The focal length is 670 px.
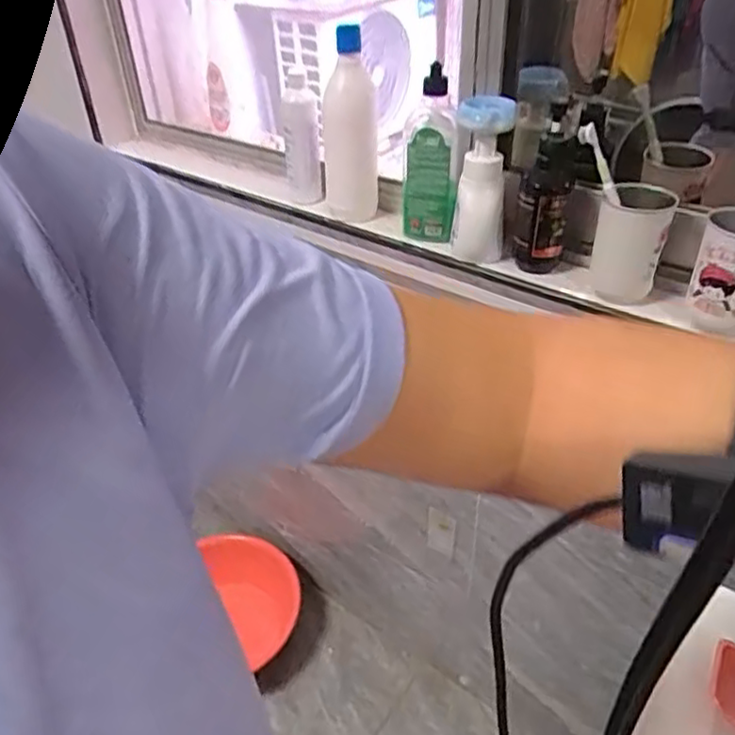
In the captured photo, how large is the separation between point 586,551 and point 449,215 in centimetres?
54.1

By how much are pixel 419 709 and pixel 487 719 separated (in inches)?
5.56

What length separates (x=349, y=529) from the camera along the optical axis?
146.6cm

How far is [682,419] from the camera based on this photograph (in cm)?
23.5

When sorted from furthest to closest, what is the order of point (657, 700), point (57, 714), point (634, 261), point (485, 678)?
point (485, 678)
point (634, 261)
point (657, 700)
point (57, 714)

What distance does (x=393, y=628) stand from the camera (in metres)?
1.538

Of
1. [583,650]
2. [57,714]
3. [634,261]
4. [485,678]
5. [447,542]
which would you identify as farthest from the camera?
[485,678]

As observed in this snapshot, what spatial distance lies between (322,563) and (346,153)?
1024mm

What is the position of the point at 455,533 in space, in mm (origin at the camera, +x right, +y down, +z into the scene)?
(158, 298, 1209)

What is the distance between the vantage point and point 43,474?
0.203m

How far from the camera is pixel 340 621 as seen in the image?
64.92 inches

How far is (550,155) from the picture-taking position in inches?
32.18

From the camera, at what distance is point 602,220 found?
2.595 ft

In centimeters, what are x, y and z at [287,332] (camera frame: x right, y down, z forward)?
(-2.7, -1.2, 22.8)

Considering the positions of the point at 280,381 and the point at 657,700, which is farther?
the point at 657,700

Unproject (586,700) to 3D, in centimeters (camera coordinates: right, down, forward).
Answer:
(38.6, 58.7, 118.9)

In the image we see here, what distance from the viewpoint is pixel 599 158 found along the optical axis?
756 millimetres

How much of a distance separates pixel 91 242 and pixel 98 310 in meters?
0.021

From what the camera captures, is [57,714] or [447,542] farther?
[447,542]

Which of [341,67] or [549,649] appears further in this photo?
[549,649]

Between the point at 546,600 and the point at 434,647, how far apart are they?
44.3cm

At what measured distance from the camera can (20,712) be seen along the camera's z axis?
0.199 meters

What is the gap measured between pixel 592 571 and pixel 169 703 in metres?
0.918
